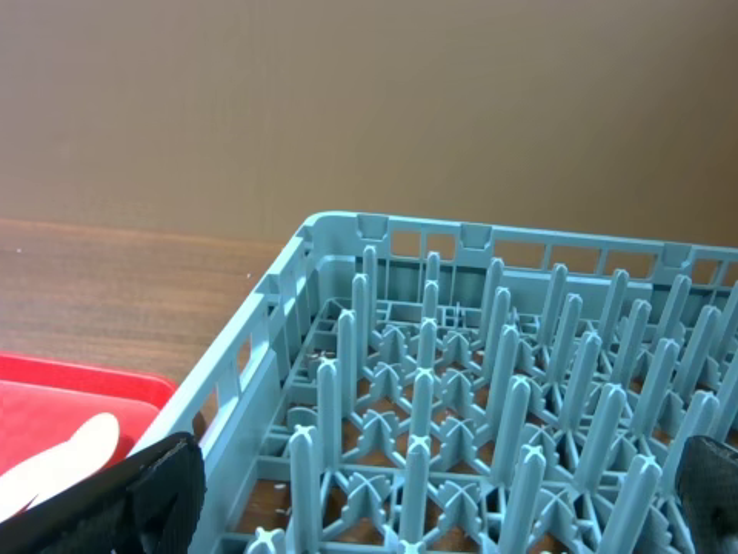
Q: Looking at the image, is the red tray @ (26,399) situated on the gripper's left or right? Reply in plain English.
A: To line up with the red tray, the gripper must shift left.
Q: What forward distance along the gripper's axis separates the fingertips from the red tray? Report lengths in centimetres. Reply in plain English.
A: The gripper's remaining advance to be level with the red tray is 20 centimeters.
